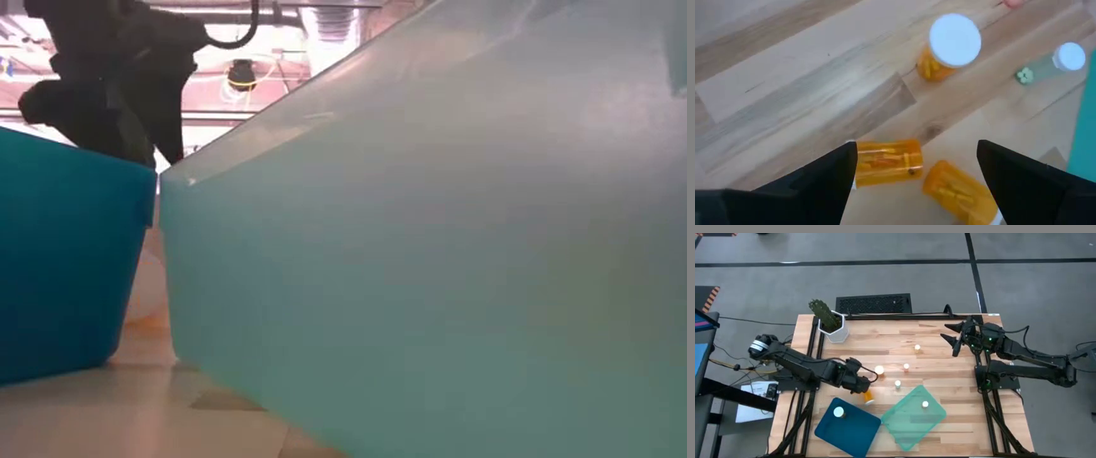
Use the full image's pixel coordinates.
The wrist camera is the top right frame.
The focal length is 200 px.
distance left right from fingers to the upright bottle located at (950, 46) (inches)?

1.3 right

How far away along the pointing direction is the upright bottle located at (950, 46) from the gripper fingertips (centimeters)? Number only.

7.8

